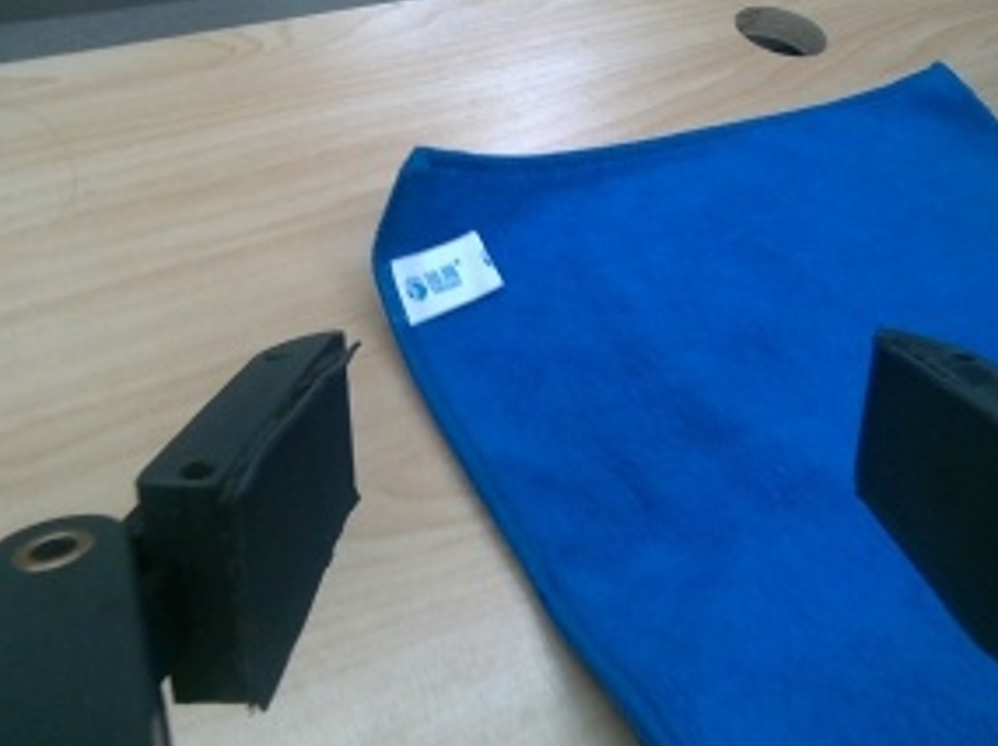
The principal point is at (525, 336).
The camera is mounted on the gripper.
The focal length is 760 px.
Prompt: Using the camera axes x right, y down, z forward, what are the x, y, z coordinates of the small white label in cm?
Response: (-2.6, -2.0, 24.4)

